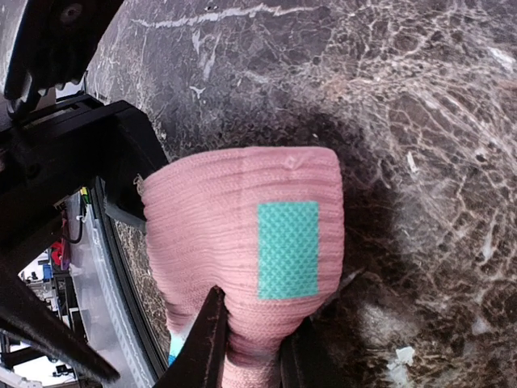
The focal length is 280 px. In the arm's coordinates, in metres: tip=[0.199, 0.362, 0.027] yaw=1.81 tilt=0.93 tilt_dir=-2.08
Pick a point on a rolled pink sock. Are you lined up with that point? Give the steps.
Rolled pink sock: at (241, 234)
Going straight down, the gripper lands at: (254, 293)
Gap right in the image ≈ 0.008 m (as if seen from straight overhead; perspective puts the point's pixel left of the landing spot)
Gap up in the image ≈ 0.022 m
Image right, in the arm's axes = (cos(yaw), sin(yaw)) = (cos(1.81), sin(1.81)) = (-0.237, 0.972)
Image up, in the arm's axes = (-sin(yaw), cos(yaw)) = (-0.972, -0.237)
Move = gap right × image right + gap up × image up = 0.008 × (-0.237, 0.972) + 0.022 × (-0.972, -0.237) = (-0.023, 0.003) m
New position = tip + move = (0.199, 0.362) + (-0.023, 0.003) = (0.176, 0.365) m
Distance to move = √((-0.023)² + 0.003²) = 0.023 m
Lined up (within 0.02 m)? 0.023 ≥ 0.02, so no
